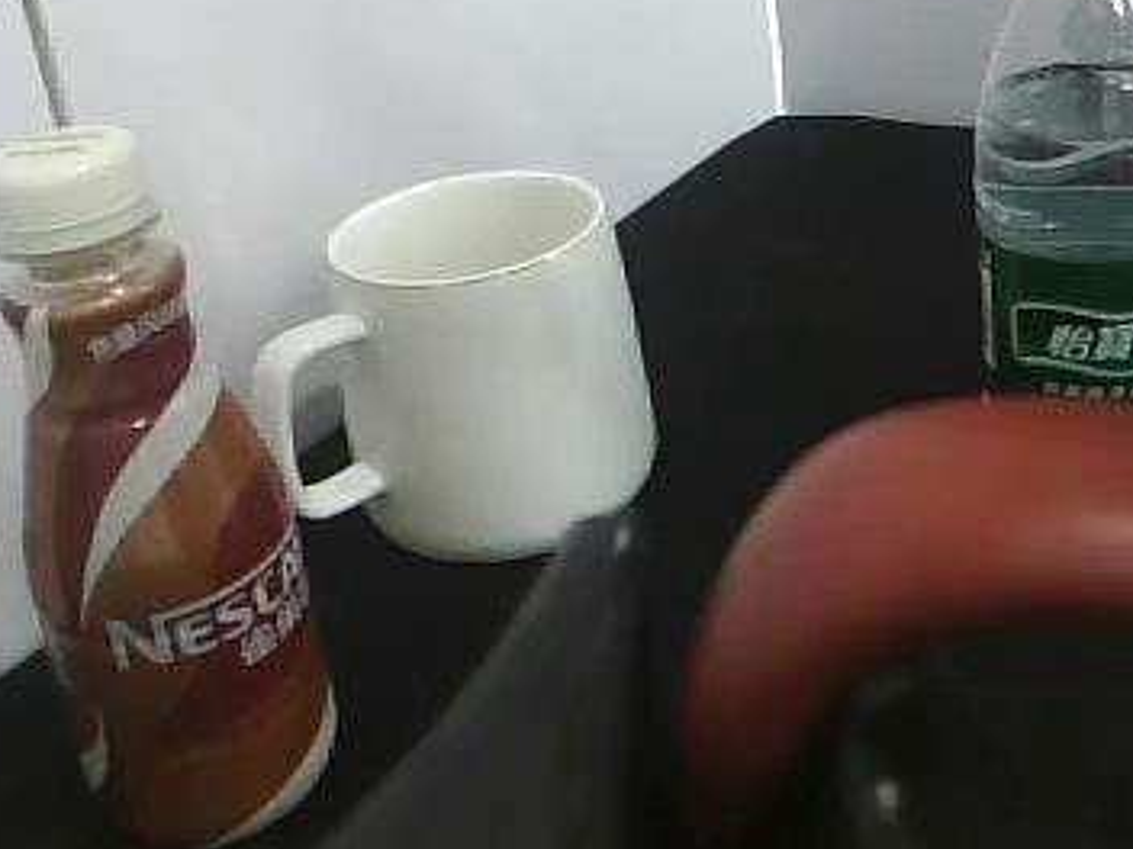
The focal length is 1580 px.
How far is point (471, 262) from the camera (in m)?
0.490
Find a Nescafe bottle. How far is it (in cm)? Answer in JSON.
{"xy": [159, 519], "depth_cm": 33.4}
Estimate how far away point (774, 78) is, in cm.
76.9
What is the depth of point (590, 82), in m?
0.644
